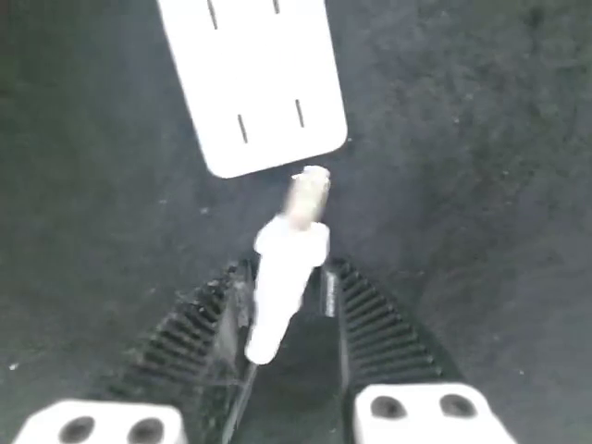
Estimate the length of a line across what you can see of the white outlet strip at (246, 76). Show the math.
Physical size: about 3.0 cm
Opposite edges: (184, 91), (334, 56)
Apparent size = sqrt((334 - 184)^2 + (91 - 56)^2) = 154 px
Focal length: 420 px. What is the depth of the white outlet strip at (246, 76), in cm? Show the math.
Depth = focal length * physical size / apparent size = 420 * 3.0 / 154 = 8.2 cm
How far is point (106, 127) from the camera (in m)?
0.10
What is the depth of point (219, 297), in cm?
10.6
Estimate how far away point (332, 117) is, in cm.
8.6
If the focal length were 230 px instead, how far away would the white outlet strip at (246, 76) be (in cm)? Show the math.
Depth = focal length * physical size / apparent size = 230 * 3.0 / 154 = 4.5 cm
